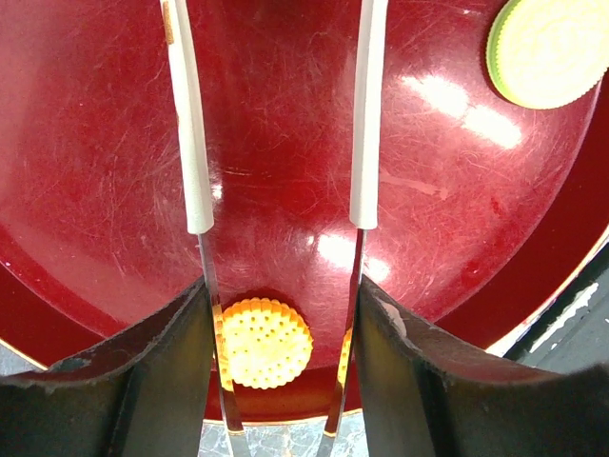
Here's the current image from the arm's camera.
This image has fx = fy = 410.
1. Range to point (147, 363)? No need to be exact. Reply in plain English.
Roughly 72 mm from the viewpoint.
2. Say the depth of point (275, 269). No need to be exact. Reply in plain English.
It's 191 mm away.
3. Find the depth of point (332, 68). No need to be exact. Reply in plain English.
Depth: 161 mm.
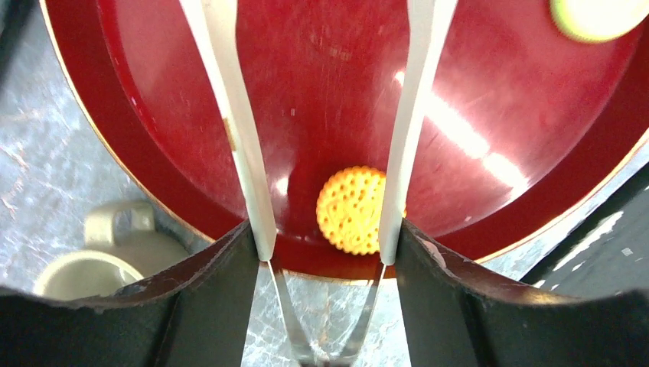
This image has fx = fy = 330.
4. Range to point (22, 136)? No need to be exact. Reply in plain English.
Roughly 198 mm from the viewpoint.
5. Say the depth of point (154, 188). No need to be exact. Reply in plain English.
It's 173 mm away.
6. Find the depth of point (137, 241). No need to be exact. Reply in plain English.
Depth: 171 mm.
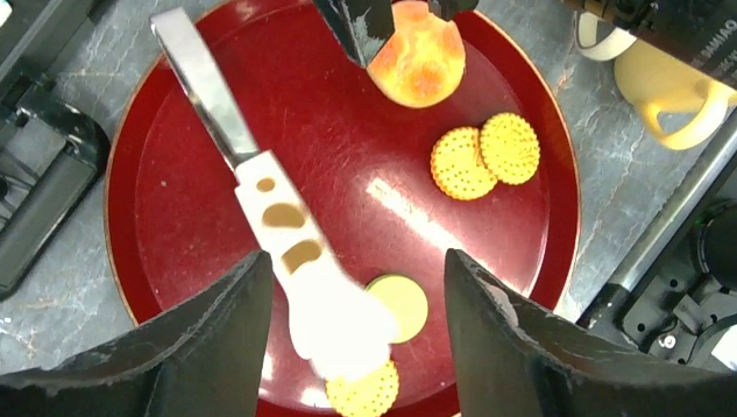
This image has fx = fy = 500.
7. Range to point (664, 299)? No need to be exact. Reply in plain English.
Roughly 362 mm from the viewpoint.
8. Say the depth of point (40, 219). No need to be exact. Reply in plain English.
It's 298 mm away.
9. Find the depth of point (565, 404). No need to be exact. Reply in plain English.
Depth: 62 mm.
